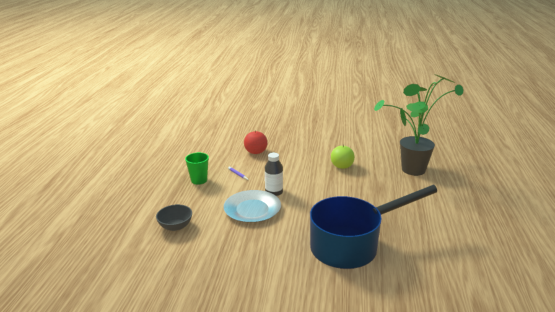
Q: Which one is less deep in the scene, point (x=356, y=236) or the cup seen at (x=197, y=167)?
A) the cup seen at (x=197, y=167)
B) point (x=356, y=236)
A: B
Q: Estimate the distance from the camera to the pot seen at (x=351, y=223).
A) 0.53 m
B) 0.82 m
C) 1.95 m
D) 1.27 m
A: D
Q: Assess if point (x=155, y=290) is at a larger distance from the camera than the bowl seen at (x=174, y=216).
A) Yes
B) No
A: B
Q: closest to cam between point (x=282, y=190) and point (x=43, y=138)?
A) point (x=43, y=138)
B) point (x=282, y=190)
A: B
